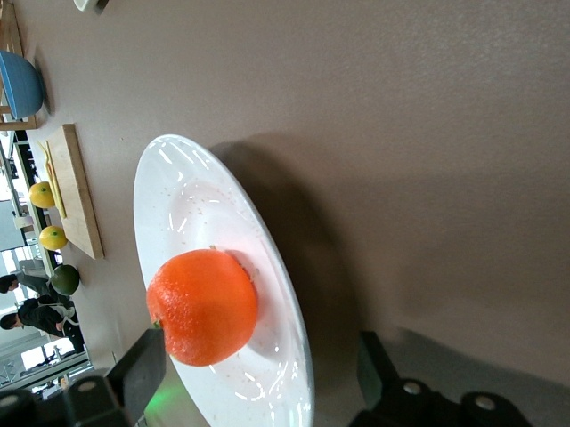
- How far must I push the gripper forward so the fingertips line up with the plate at x=187, y=191?
Options: 48mm | 24mm | 189mm | 95mm
- 95mm
- Is the plate at x=187, y=191 on the left or right of the gripper as seen in the photo?
Options: left | right
- left
- From what the wrist cam shows, up or down to be dead-on the plate at x=187, y=191?
Options: down | up
- up
